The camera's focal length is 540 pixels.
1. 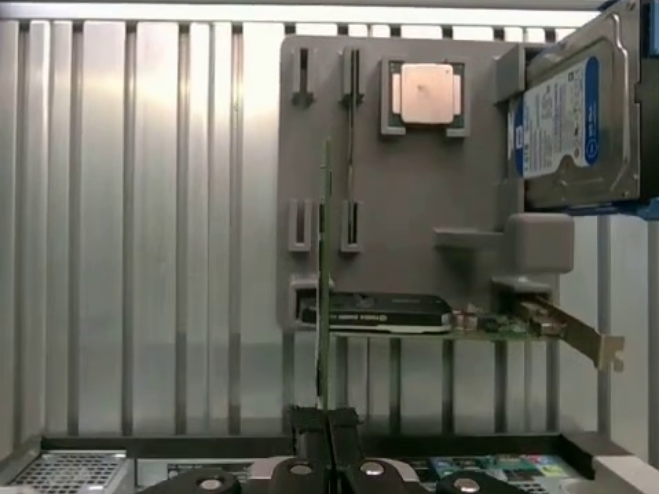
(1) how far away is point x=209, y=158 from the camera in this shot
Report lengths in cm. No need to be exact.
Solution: ~40 cm
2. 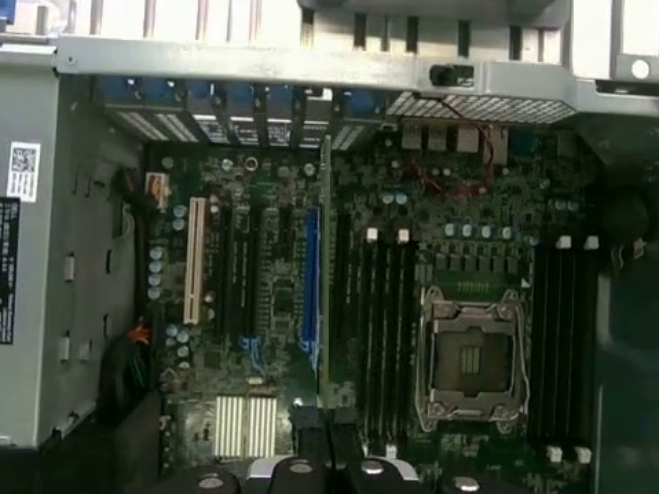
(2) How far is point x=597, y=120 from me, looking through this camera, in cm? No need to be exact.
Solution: ~32 cm
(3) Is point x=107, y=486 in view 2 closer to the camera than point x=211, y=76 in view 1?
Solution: yep
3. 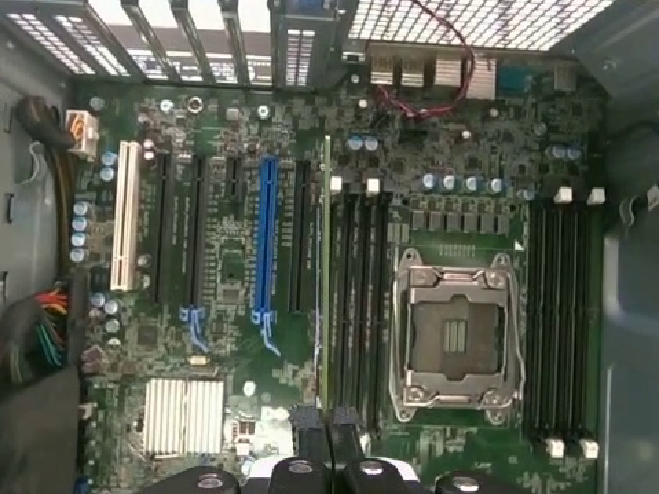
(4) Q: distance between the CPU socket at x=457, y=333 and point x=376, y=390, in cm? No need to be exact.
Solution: ~6 cm
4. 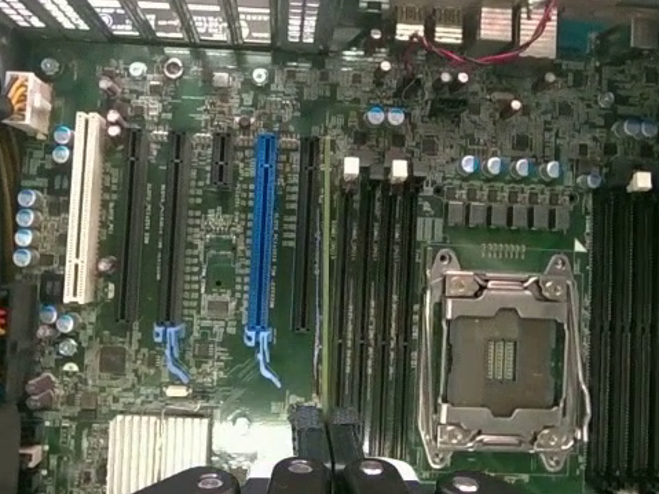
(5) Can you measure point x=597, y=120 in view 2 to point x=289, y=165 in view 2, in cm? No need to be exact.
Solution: ~20 cm
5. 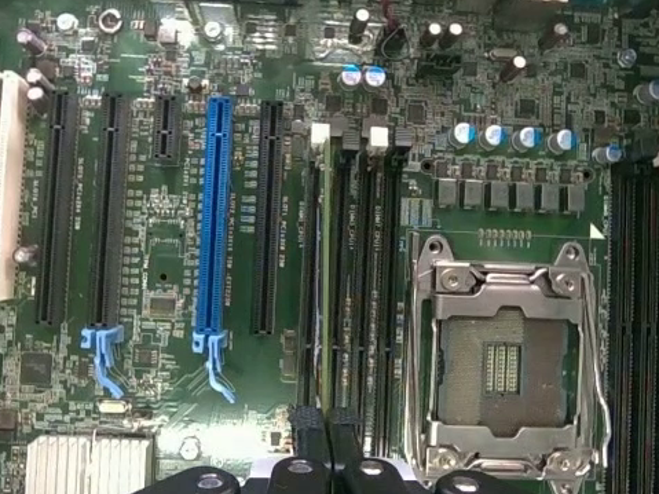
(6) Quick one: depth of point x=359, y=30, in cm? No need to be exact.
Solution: ~21 cm
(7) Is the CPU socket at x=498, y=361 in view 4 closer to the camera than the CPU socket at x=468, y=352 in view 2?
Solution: yep
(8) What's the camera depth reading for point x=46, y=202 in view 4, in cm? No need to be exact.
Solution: ~25 cm
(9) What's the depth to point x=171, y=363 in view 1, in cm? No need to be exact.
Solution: ~40 cm
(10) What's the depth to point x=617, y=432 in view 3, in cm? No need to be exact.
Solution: ~33 cm
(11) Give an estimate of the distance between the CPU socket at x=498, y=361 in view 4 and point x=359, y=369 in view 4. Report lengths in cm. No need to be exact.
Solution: ~7 cm
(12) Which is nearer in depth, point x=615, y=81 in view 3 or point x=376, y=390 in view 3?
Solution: point x=615, y=81 in view 3
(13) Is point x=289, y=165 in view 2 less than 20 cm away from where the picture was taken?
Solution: nope
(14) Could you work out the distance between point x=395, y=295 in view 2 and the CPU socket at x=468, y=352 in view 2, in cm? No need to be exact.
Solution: ~7 cm
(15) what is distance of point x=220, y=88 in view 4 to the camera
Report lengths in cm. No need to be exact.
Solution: ~25 cm
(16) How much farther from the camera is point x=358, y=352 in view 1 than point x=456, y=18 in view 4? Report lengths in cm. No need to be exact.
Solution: 16 cm
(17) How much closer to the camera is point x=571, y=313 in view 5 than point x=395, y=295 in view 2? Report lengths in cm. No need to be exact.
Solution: 17 cm
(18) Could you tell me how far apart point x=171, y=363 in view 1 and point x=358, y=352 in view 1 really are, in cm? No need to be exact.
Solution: ~14 cm
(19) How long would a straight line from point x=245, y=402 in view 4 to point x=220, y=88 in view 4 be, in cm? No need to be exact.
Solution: ~15 cm
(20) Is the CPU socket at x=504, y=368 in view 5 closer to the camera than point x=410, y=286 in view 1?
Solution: yep
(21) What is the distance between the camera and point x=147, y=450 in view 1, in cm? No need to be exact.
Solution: ~38 cm
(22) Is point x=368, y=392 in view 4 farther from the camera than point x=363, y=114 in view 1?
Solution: nope
